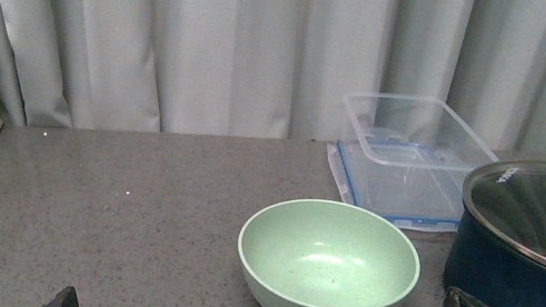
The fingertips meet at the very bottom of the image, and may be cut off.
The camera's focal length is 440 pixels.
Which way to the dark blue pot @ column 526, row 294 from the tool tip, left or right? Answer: right
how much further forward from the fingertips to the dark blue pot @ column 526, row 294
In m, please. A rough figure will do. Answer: 0.15 m
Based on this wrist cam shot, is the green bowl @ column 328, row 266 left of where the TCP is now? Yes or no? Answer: no
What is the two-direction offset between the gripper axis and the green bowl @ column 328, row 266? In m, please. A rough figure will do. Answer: right: 0.09 m; down: 0.18 m
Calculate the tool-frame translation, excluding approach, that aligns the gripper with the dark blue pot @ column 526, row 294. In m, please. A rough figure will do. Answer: right: 0.20 m; down: 0.13 m
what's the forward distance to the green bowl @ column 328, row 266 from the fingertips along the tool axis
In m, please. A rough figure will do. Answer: 0.24 m
